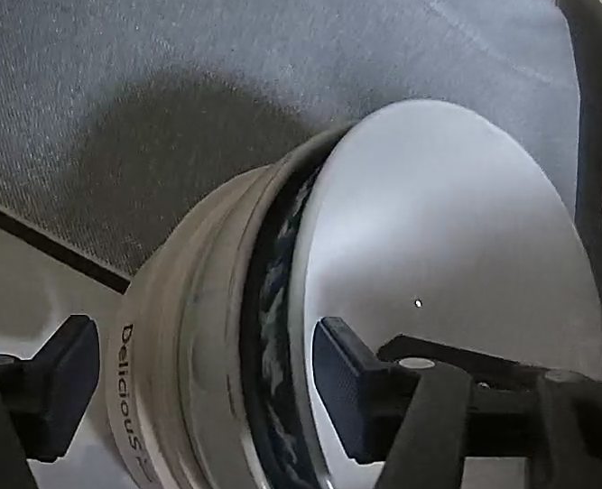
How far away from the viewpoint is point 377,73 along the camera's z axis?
0.963ft

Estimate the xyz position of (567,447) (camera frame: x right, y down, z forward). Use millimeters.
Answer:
(34, 26, 78)

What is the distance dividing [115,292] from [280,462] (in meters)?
0.10

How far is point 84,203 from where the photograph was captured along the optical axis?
0.20 m

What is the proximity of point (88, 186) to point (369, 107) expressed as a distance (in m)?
0.13

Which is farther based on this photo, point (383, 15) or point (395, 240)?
point (383, 15)

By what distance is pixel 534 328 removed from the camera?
198 mm

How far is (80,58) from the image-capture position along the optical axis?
0.21 meters

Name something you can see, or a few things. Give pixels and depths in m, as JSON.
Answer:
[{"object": "stacked bowls", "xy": [420, 280], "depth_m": 0.211}]

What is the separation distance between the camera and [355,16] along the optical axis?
0.29 metres

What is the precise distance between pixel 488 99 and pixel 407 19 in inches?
2.41

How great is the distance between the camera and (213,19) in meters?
0.25

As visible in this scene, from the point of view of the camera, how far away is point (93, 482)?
0.18 meters

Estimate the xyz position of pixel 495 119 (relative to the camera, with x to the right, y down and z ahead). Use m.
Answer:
(0.103, -0.062, 0.335)

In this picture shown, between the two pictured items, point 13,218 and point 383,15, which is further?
point 383,15

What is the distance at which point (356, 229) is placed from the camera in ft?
0.66

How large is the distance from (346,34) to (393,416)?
21.8 cm
